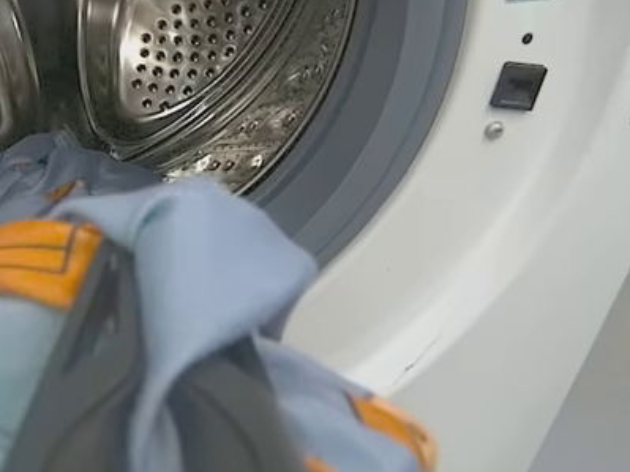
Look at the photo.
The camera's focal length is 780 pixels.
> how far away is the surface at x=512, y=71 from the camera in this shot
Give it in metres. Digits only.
0.34
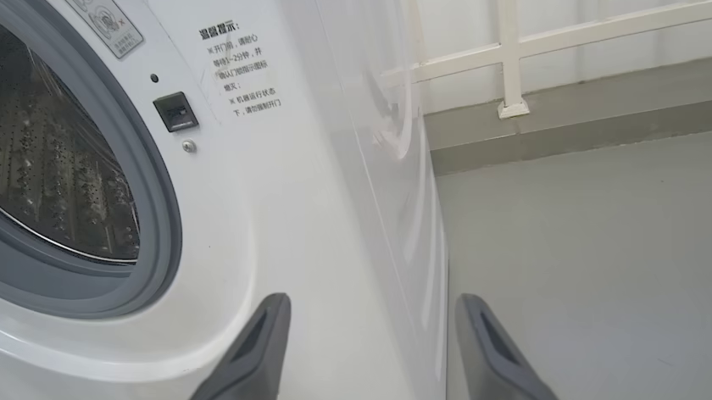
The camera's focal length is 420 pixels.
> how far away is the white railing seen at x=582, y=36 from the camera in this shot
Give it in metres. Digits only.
0.81
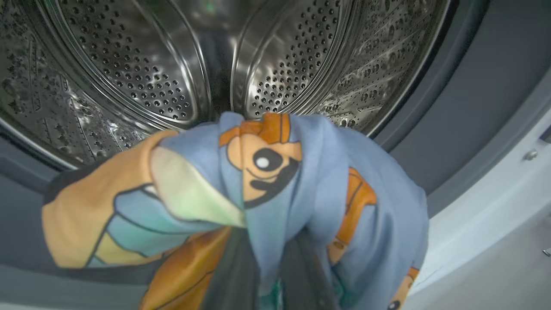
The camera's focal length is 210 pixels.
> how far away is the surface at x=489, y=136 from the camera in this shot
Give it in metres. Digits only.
0.11
